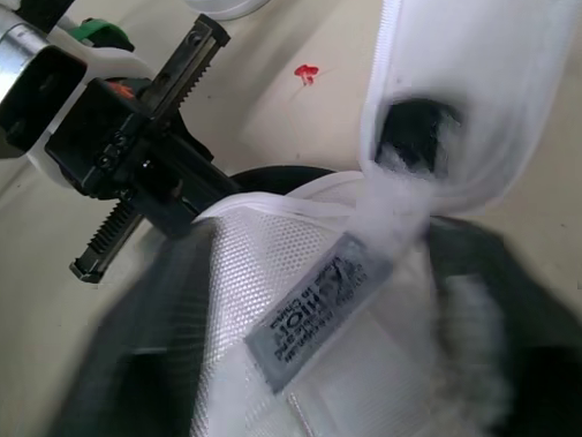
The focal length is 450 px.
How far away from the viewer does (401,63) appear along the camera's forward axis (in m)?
0.093

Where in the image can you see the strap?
(477, 46)

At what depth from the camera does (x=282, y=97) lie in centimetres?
20.9

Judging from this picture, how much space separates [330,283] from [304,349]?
0.016 m

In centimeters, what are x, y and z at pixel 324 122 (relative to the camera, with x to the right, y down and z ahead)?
(1.5, -4.1, 19.3)

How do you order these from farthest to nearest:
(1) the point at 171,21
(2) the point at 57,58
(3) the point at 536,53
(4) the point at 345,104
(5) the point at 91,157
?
(1) the point at 171,21, (4) the point at 345,104, (5) the point at 91,157, (2) the point at 57,58, (3) the point at 536,53

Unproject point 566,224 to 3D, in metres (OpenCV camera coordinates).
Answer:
(0.085, 0.002, 0.139)

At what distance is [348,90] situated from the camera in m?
0.193

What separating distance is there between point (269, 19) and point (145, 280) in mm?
182

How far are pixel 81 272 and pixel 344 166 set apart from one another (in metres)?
0.118

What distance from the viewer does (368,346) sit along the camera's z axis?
0.332 feet

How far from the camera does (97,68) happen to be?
0.157 metres

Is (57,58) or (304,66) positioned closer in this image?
(57,58)

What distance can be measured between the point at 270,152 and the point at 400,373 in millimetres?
124

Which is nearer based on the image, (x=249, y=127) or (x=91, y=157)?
(x=91, y=157)

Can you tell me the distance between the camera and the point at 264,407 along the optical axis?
4.02 inches

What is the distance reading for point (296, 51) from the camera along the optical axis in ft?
0.705

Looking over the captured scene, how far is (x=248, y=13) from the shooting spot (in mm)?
238
